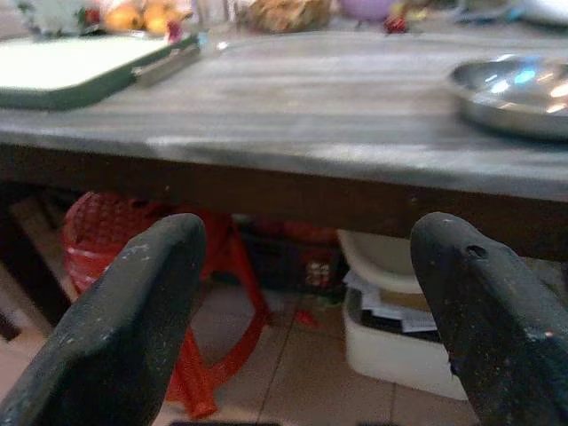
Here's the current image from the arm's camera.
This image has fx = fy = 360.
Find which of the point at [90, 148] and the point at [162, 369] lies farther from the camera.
point at [90, 148]
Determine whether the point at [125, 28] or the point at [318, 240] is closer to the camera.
point at [125, 28]
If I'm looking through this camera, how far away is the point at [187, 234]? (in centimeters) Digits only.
9.0
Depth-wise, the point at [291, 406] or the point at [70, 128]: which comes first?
point at [70, 128]
